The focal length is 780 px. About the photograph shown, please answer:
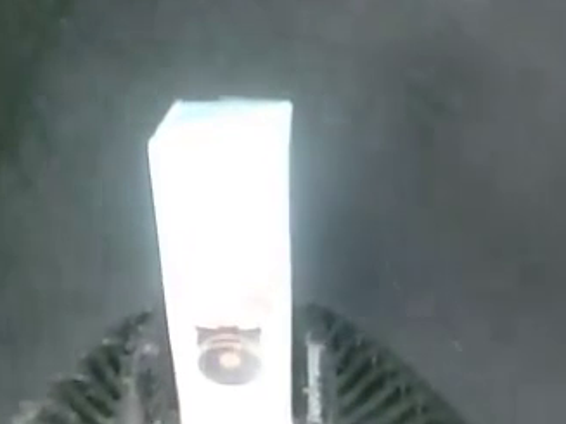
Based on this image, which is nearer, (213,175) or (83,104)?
(213,175)

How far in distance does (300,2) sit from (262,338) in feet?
0.222

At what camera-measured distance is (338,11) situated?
0.154m

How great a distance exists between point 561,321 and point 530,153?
38 mm

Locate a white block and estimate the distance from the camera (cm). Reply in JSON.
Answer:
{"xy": [224, 201], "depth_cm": 11.7}

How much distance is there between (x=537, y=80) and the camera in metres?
0.157

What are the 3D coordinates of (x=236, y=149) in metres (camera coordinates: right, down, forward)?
(-0.007, -0.009, 0.114)

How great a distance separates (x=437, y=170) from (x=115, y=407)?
8.6 cm

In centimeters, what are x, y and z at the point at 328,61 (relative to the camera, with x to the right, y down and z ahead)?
(0.9, -3.0, 15.6)

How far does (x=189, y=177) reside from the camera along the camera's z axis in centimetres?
11.5

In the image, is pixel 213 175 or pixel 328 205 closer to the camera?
pixel 213 175

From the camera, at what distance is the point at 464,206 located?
163 millimetres

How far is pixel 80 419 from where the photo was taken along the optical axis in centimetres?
10.2

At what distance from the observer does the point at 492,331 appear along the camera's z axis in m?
0.169

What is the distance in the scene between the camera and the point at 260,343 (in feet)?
0.412

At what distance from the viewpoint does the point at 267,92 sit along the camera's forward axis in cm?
15.7

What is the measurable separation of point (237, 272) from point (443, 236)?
0.059 metres
